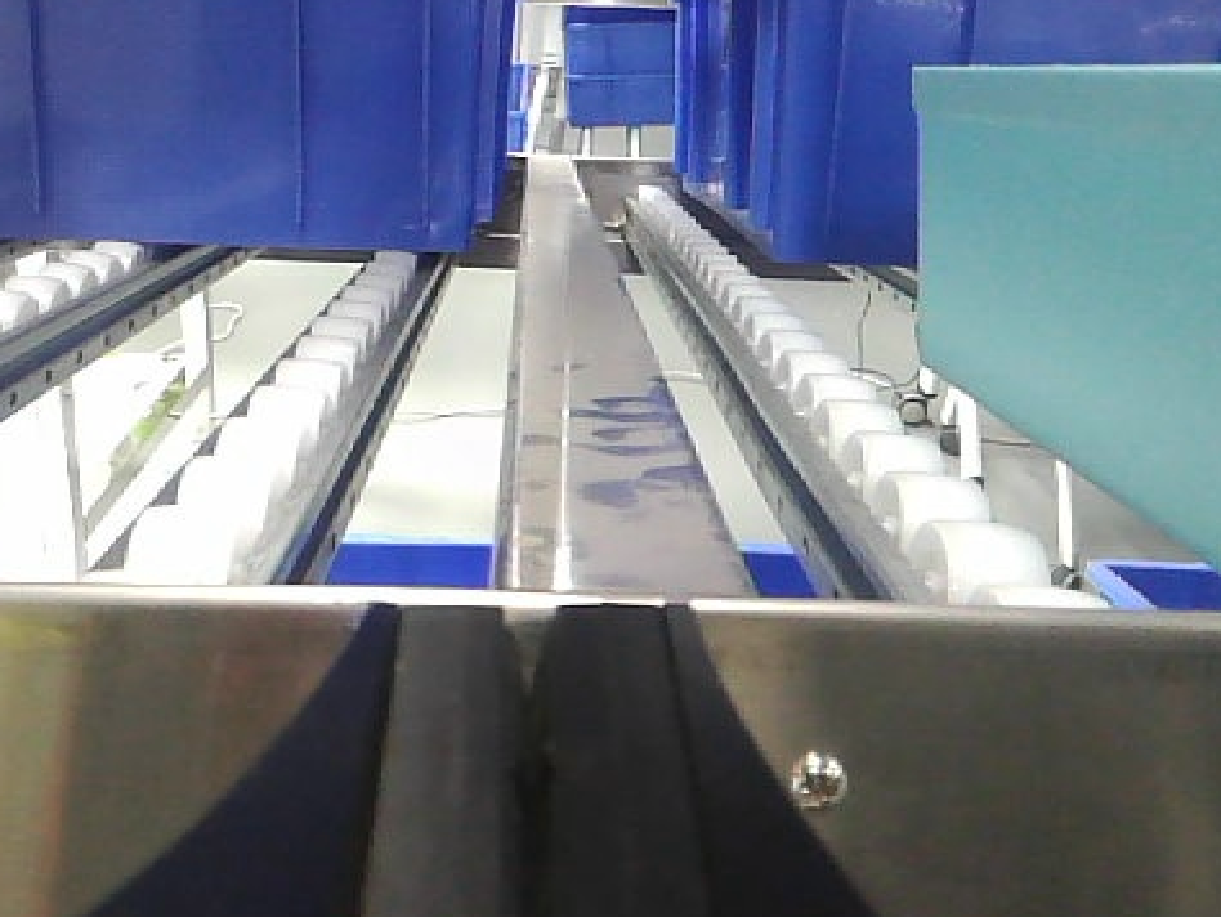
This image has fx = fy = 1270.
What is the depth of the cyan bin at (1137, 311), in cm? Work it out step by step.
Physical span ≈ 10.2 cm
Edge pixels: (1137, 68), (1137, 511)
Apparent span = 511 − 68 = 443 px
Distance = focal length × physical span / apparent span = 1270 × 10.2 / 443 = 29.2 cm
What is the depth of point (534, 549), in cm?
27.2
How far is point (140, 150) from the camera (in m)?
0.665
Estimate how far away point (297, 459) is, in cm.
37.0
